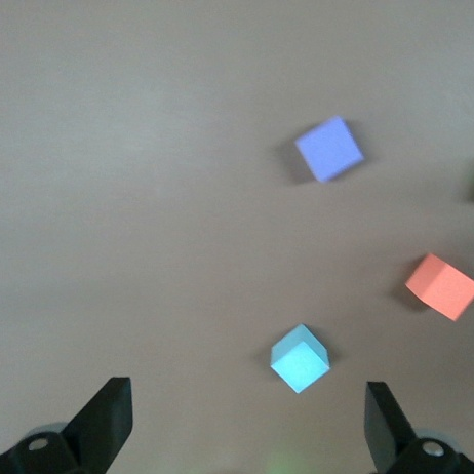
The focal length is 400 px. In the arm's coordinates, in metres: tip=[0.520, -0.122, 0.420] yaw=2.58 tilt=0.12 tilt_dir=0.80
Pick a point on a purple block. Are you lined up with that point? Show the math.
Purple block: pixel (328, 149)
Spot straight below the gripper: (274, 233)
Error right in the image ≈ 0.070 m
Error up in the image ≈ 0.115 m
Image right, in the arm's axes = (cos(yaw), sin(yaw)) = (cos(2.58), sin(2.58)) = (-0.846, 0.533)
Image up, in the arm's axes = (-sin(yaw), cos(yaw)) = (-0.533, -0.846)
Move = error right · image right + error up · image up = 0.070 · (-0.846, 0.533) + 0.115 · (-0.533, -0.846) = (-0.121, -0.060) m
Target = tip + move = (0.520, -0.122) + (-0.121, -0.060) = (0.399, -0.182) m
Length of the move = √((-0.121)² + (-0.060)²) = 0.135 m
Lined up (within 0.02 m)? 0.135 ≥ 0.02, so no
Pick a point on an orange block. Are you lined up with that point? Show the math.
Orange block: pixel (436, 282)
Spot straight below the gripper: (274, 233)
Error right in the image ≈ 0.216 m
Error up in the image ≈ -0.059 m
Image right, in the arm's axes = (cos(yaw), sin(yaw)) = (cos(2.58), sin(2.58)) = (-0.846, 0.533)
Image up, in the arm's axes = (-sin(yaw), cos(yaw)) = (-0.533, -0.846)
Move = error right · image right + error up · image up = 0.216 · (-0.846, 0.533) + (-0.059) · (-0.533, -0.846) = (-0.151, 0.165) m
Target = tip + move = (0.520, -0.122) + (-0.151, 0.165) = (0.369, 0.043) m
Length of the move = √((-0.151)² + 0.165²) = 0.224 m
Lined up (within 0.02 m)? 0.224 ≥ 0.02, so no
